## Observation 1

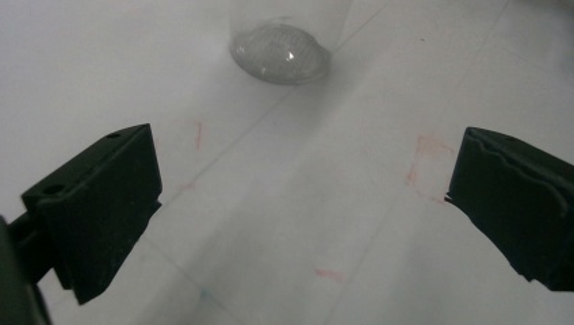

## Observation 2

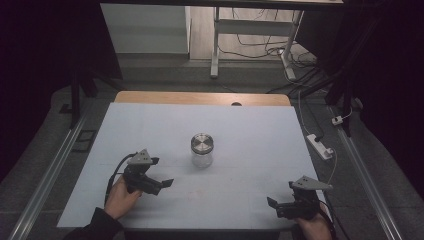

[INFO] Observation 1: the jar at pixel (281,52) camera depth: 20.1 centimetres
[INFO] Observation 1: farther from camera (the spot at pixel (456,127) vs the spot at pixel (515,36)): the spot at pixel (515,36)
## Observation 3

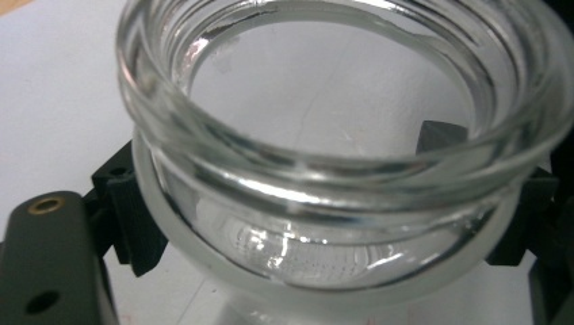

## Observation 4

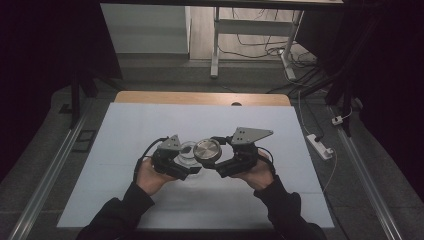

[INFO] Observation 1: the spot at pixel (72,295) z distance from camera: 11.8 centimetres
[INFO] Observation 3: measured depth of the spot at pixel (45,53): 25.5 centimetres
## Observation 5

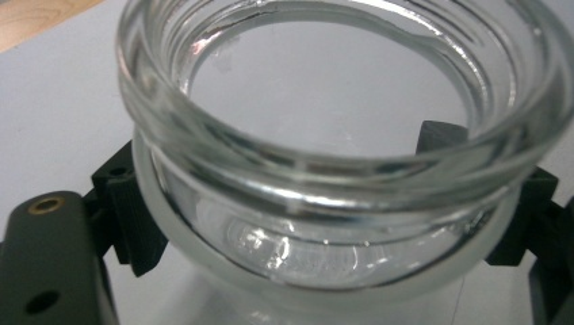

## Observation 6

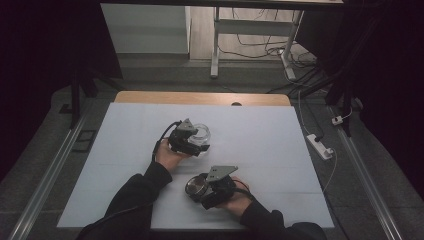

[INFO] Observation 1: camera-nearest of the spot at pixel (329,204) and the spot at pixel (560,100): the spot at pixel (329,204)
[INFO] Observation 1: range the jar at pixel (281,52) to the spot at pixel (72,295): 17.5 centimetres
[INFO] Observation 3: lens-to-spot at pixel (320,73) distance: 24.5 centimetres
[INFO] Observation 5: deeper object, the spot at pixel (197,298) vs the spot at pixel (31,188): the spot at pixel (31,188)
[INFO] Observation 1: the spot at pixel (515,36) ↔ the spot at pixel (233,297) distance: 33.8 centimetres
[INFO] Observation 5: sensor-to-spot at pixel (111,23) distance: 21.7 centimetres
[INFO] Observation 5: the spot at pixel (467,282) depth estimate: 12.8 centimetres
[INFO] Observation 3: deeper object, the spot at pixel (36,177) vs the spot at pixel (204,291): the spot at pixel (36,177)
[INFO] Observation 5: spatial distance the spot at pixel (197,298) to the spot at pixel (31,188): 10.1 centimetres
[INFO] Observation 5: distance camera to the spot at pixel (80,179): 14.8 centimetres
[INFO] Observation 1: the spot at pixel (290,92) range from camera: 19.8 centimetres
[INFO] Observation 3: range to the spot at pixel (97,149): 20.8 centimetres
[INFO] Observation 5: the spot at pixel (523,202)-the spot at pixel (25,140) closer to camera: the spot at pixel (523,202)
